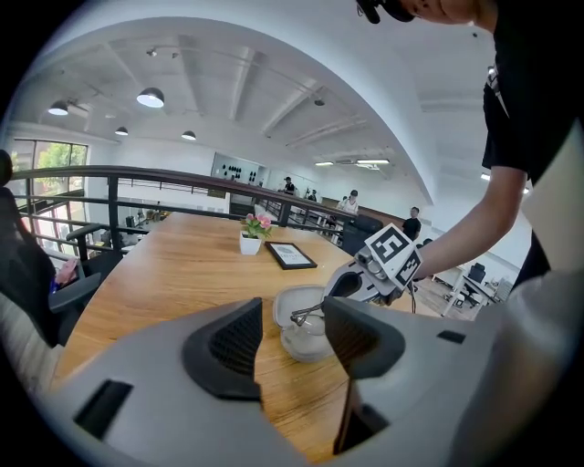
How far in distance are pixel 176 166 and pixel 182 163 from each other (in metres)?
0.23

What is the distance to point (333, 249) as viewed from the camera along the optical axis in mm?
829

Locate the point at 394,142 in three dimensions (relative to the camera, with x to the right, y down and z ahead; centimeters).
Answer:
(141.2, -124.0, 144.2)

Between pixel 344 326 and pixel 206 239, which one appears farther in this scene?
pixel 206 239

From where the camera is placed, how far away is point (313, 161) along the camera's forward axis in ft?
18.44

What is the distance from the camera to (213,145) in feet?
13.82

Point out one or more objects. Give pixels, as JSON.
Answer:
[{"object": "glasses", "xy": [306, 316]}, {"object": "railing", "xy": [136, 177]}]

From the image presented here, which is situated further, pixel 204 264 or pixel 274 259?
pixel 274 259

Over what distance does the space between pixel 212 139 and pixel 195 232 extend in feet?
18.46

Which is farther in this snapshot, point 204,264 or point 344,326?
point 204,264

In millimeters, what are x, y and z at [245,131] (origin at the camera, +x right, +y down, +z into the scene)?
(-1849, -3919, 4506)

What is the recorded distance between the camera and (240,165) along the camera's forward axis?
4889 millimetres

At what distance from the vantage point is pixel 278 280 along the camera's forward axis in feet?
1.28

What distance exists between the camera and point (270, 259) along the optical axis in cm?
49.6

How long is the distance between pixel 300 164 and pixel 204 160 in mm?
3858

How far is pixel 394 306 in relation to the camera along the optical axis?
0.39m

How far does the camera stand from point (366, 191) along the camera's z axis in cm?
486.5

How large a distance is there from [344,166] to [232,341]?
652.5 cm
